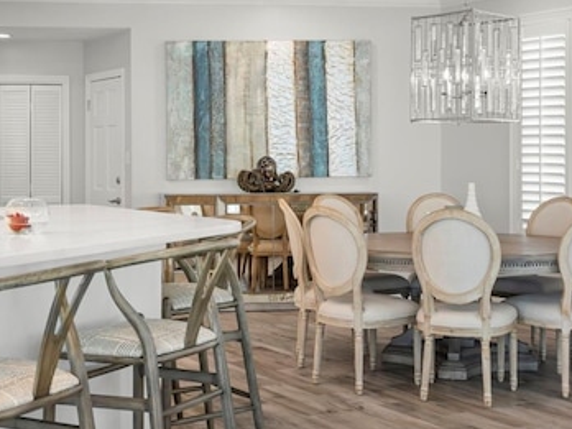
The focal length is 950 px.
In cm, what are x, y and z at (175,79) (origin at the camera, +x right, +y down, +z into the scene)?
(-93, -113, 783)

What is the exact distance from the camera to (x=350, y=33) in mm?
8138

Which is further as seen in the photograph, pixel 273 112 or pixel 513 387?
pixel 273 112

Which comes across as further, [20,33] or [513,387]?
[20,33]

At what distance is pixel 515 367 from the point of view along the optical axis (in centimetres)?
513

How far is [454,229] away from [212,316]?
194cm

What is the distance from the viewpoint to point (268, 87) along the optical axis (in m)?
7.99

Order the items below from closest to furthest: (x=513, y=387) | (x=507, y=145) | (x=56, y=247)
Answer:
1. (x=56, y=247)
2. (x=513, y=387)
3. (x=507, y=145)

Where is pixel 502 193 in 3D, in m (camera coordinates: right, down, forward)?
(1.72, -0.18, 7.73)

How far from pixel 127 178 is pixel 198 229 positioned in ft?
16.3

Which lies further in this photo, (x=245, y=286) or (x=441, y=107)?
(x=245, y=286)

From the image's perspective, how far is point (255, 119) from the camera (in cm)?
798

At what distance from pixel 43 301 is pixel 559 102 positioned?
5.15 m

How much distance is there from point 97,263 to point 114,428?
109 centimetres

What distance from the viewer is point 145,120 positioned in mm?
7857

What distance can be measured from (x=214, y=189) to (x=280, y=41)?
54.2 inches

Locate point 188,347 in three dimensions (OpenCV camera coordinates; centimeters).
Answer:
(-32, 43, 306)

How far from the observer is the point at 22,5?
7634mm

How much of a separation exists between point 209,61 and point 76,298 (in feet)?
18.5

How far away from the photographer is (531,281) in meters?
6.05

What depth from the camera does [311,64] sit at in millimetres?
8040

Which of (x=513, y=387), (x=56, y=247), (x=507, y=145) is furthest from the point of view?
(x=507, y=145)

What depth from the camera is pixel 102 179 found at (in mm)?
8661
